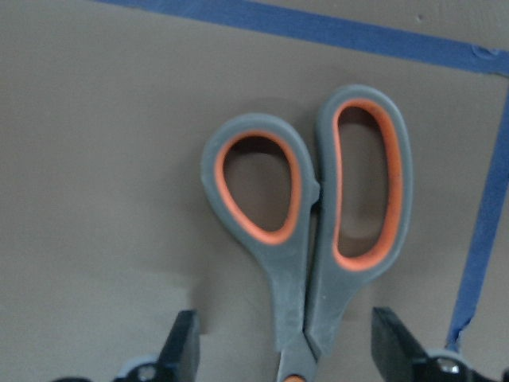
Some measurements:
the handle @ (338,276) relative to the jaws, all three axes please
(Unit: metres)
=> 0.021 to the right, 0.025 up and 0.010 back
